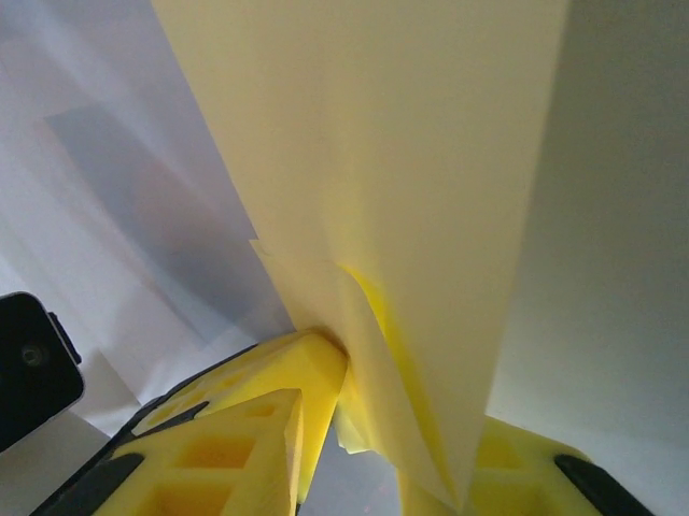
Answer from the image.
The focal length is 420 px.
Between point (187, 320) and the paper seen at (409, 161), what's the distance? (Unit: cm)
~18.2 centimeters
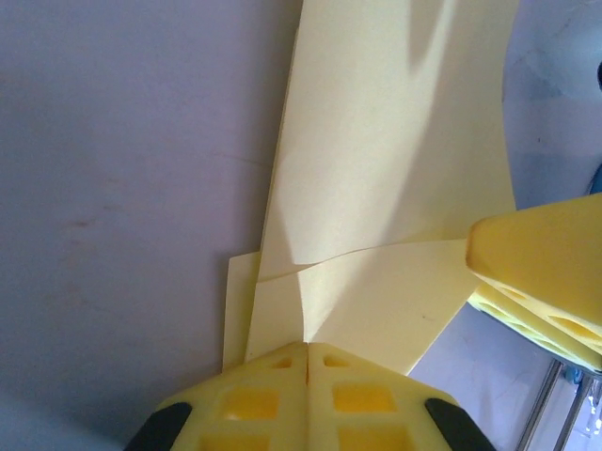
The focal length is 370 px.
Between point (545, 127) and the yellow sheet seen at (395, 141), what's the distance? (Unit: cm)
~11.0 centimeters
